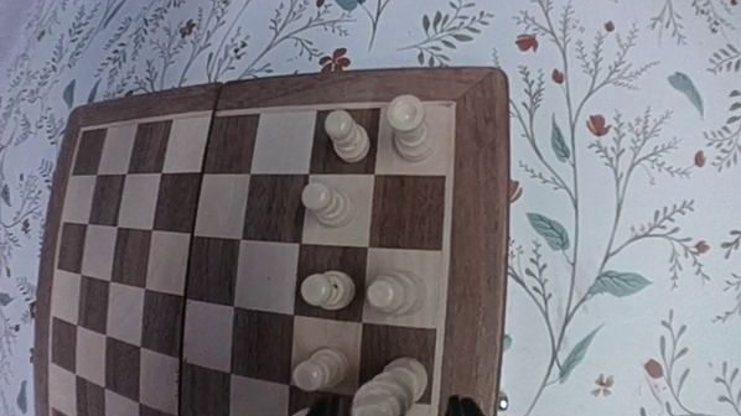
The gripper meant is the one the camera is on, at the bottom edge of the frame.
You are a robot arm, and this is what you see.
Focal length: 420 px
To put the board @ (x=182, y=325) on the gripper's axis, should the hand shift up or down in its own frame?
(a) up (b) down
b
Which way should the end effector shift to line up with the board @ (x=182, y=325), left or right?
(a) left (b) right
a
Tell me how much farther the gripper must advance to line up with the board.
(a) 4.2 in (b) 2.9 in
b
